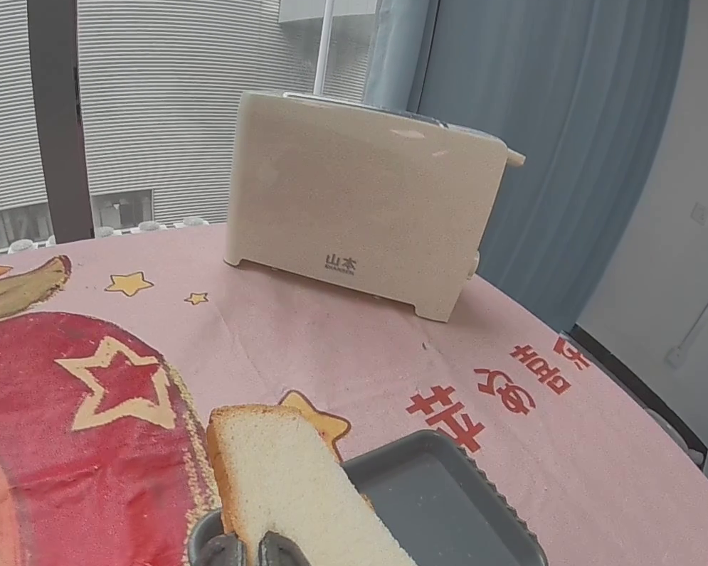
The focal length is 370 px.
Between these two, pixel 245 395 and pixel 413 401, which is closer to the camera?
pixel 245 395

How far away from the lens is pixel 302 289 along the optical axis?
0.35 metres

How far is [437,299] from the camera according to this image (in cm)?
34.9

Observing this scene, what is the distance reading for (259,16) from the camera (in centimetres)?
63.5

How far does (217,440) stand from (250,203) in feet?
0.86

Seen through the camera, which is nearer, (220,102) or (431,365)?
(431,365)

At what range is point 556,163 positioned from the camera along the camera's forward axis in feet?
3.94

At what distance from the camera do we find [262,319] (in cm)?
29.2

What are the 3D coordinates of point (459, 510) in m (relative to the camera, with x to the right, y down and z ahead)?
(0.063, 0.117, 0.182)

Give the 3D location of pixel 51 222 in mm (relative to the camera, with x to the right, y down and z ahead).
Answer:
(-541, -137, 550)

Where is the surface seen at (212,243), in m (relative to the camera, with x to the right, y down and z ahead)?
(-0.151, -0.046, 0.393)

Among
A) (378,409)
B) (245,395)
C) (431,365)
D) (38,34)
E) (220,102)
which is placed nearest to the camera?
(245,395)

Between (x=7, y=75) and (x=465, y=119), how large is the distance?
0.81 meters

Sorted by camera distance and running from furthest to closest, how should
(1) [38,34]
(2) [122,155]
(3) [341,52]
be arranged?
(3) [341,52] → (2) [122,155] → (1) [38,34]

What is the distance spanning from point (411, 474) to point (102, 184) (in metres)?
0.70

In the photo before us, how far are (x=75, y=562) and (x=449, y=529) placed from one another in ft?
0.59

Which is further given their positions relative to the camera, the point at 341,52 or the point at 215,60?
the point at 341,52

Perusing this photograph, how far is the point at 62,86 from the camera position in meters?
0.44

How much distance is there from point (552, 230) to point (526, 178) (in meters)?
0.40

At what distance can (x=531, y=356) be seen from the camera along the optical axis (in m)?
0.35

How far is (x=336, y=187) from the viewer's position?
0.32 m

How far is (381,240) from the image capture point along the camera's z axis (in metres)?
0.33
